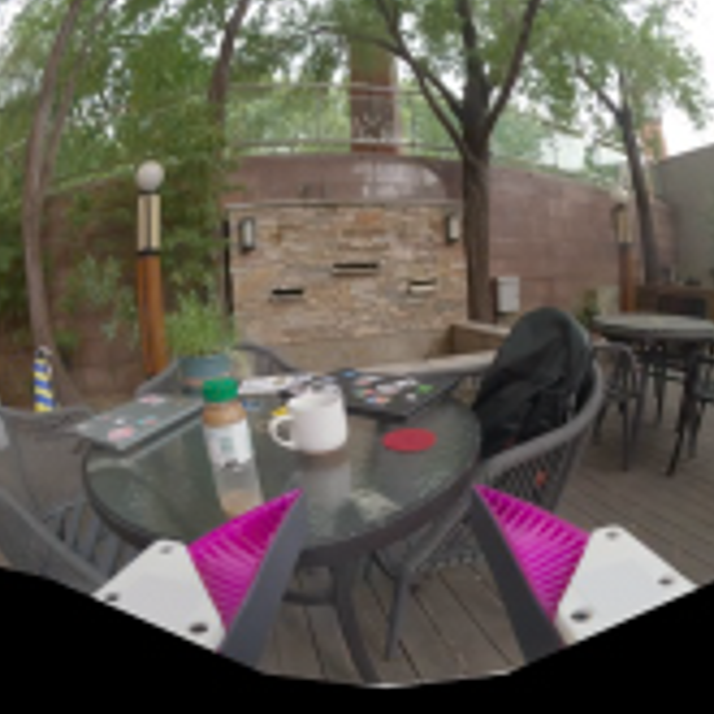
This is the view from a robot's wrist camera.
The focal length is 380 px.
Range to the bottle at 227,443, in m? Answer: 0.376 m
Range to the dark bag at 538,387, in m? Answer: 0.707 m
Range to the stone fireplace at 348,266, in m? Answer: 3.593 m
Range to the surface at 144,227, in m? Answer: 2.184 m
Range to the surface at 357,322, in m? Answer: 3.723 m
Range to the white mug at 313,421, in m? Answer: 0.546 m
